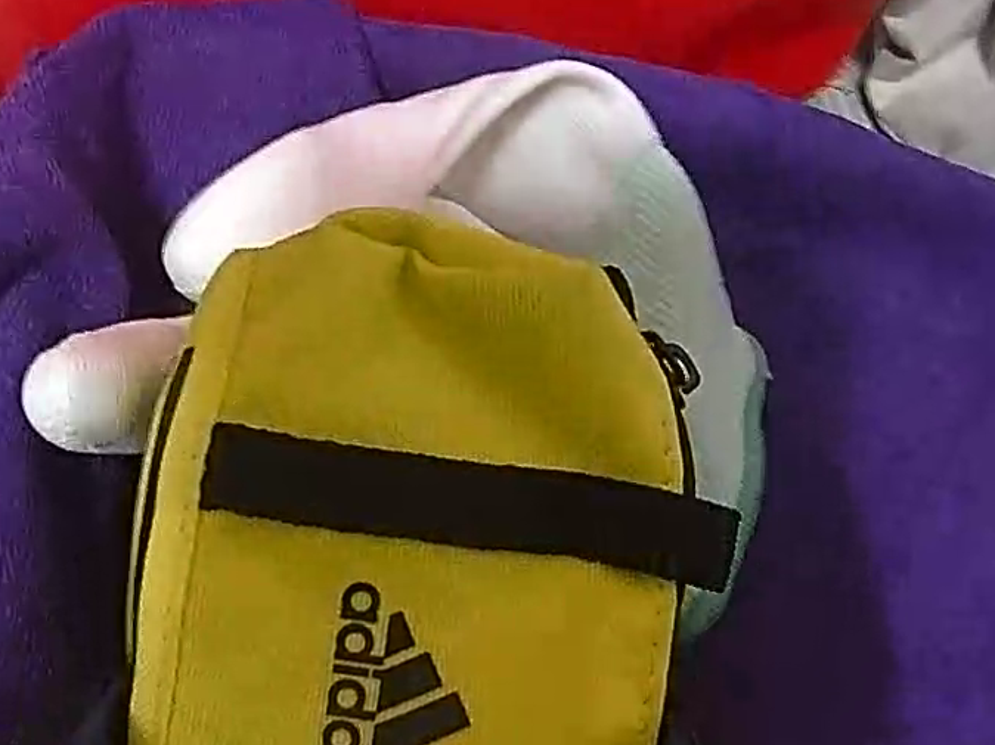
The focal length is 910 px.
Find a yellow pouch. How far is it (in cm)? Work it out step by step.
Pixel: (419, 521)
Edge pixels: (133, 559), (660, 724)
Apparent span = √((660 - 133)² + (724 - 559)²) = 552 px
Physical span ≈ 6.7 cm
Distance from the camera = focal length × physical span / apparent span = 910 × 6.7 / 552 = 11.0 cm
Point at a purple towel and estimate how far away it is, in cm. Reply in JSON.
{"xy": [936, 627], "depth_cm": 17.5}
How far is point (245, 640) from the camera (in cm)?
10.5
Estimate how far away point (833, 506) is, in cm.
18.2
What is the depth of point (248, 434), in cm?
10.8
